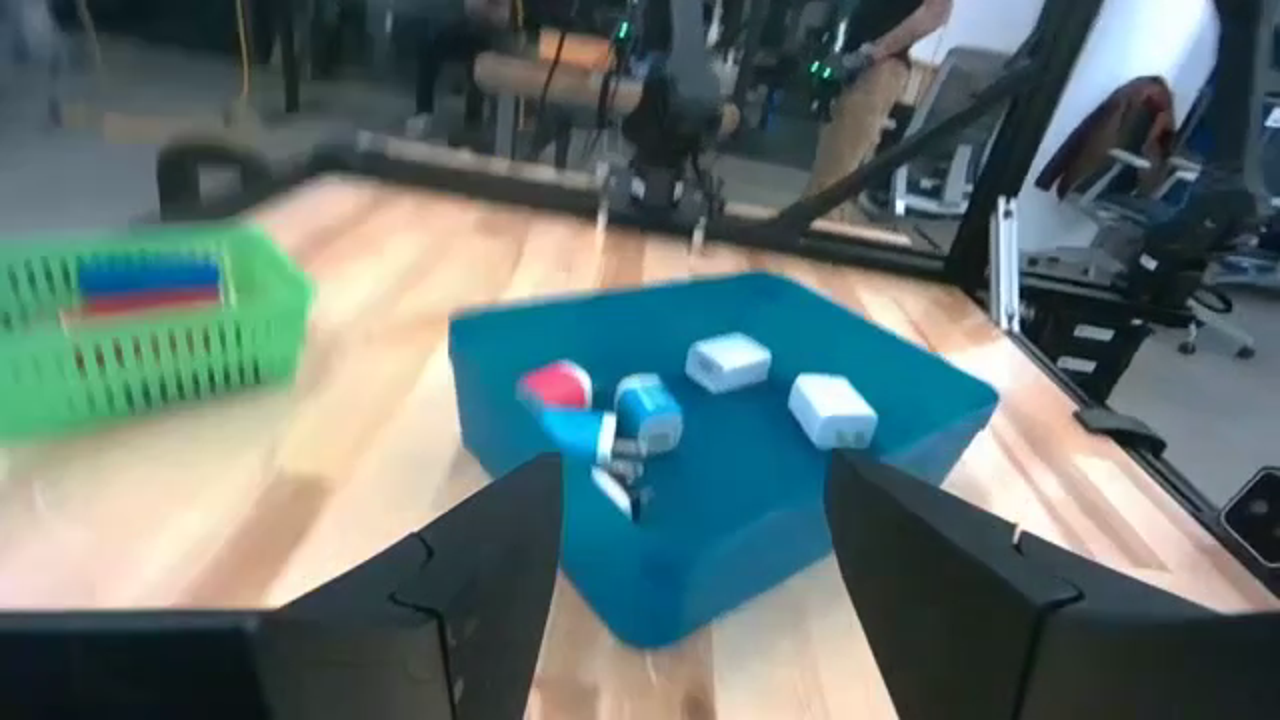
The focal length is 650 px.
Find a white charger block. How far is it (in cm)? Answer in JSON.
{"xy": [837, 419], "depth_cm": 39.1}
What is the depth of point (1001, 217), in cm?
70.0
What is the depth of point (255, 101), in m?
4.546
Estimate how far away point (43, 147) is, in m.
3.127
